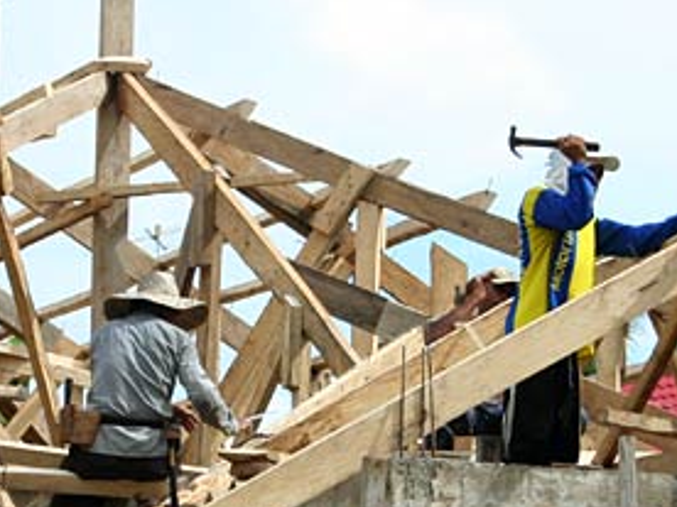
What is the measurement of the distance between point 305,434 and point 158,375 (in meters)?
0.76

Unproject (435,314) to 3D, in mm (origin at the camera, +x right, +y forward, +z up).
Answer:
(516, 15568, -327)

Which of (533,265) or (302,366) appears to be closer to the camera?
(533,265)

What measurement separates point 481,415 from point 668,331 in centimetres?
138

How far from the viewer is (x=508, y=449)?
41.4 feet

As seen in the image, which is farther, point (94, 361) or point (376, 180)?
point (376, 180)

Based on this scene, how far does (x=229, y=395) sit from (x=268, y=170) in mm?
2641

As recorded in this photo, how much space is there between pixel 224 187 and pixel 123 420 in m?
3.61

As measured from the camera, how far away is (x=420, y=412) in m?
12.0

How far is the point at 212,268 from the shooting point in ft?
54.3

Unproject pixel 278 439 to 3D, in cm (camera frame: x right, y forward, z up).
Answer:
(-26, 1246, -80)

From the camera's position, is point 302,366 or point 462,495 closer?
point 462,495

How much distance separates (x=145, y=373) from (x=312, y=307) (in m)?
2.25

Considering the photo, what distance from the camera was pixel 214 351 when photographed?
17124 mm

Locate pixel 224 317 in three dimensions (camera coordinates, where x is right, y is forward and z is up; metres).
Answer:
(-0.78, 19.86, -0.43)

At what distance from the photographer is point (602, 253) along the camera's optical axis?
13285mm

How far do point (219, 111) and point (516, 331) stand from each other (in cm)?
552

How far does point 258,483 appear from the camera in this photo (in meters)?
11.7

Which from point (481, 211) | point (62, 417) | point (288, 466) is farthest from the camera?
point (481, 211)

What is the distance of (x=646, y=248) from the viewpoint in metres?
13.0

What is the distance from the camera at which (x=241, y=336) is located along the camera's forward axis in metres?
20.1

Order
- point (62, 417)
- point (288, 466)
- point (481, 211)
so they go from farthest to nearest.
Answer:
point (481, 211)
point (62, 417)
point (288, 466)

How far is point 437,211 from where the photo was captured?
55.2 feet
